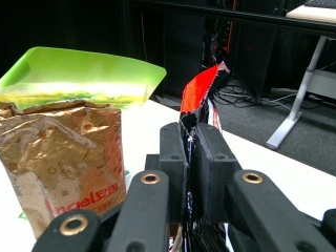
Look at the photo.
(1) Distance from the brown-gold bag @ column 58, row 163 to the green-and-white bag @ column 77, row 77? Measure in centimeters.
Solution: My estimate is 8.5 cm.
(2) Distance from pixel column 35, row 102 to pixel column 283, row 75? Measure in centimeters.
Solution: My estimate is 201.7 cm.
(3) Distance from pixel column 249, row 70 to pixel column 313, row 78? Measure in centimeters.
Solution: My estimate is 44.6 cm.
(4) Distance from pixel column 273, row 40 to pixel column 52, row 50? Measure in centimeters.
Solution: My estimate is 148.5 cm.
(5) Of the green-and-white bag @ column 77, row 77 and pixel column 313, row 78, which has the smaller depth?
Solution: The green-and-white bag @ column 77, row 77, by the look of it.
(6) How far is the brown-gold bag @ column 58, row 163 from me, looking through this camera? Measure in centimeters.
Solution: 16.3 cm.
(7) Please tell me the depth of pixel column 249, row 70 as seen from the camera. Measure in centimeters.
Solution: Estimated at 172.5 cm.
